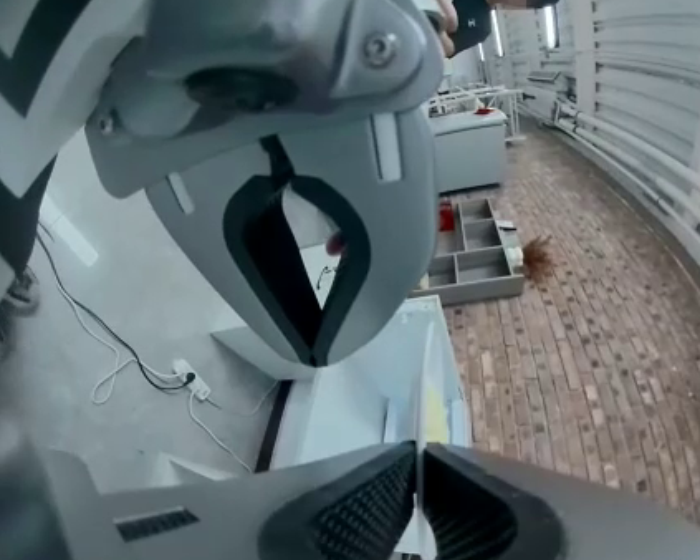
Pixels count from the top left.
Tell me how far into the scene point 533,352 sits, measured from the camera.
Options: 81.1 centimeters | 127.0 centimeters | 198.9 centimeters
81.1 centimeters
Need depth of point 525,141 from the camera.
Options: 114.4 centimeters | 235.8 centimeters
235.8 centimeters
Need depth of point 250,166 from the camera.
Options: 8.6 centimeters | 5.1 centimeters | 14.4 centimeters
8.6 centimeters
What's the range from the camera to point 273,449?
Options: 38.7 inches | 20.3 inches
38.7 inches
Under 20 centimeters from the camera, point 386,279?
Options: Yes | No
Yes
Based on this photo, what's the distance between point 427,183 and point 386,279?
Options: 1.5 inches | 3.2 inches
1.5 inches
